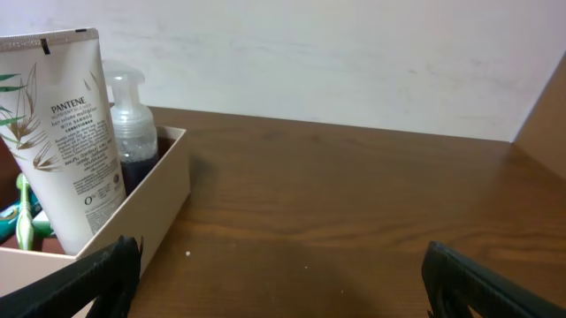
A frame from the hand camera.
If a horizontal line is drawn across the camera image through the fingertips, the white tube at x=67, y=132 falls above it.
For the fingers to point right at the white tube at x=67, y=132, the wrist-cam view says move up.
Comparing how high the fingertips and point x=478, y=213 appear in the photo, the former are lower.
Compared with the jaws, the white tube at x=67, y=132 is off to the left.
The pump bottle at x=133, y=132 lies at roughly 264mm from the camera.
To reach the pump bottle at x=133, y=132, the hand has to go left.
